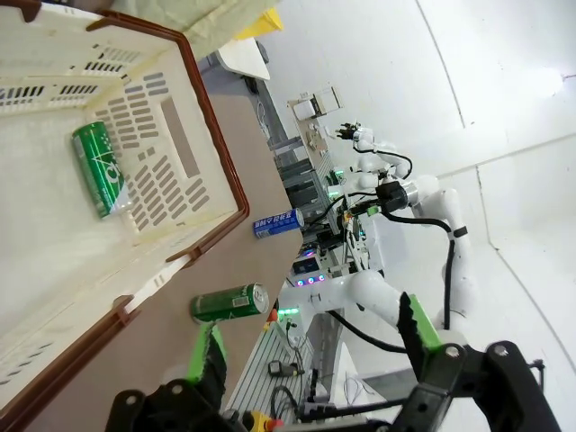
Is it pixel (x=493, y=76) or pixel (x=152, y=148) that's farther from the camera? pixel (x=493, y=76)
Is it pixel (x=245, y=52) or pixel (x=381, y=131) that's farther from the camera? pixel (x=381, y=131)
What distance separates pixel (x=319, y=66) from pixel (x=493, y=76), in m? 2.32 meters
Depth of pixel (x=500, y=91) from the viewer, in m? 3.32 meters
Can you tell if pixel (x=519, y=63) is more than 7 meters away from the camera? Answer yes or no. no
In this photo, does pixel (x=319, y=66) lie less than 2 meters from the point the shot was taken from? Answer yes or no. no
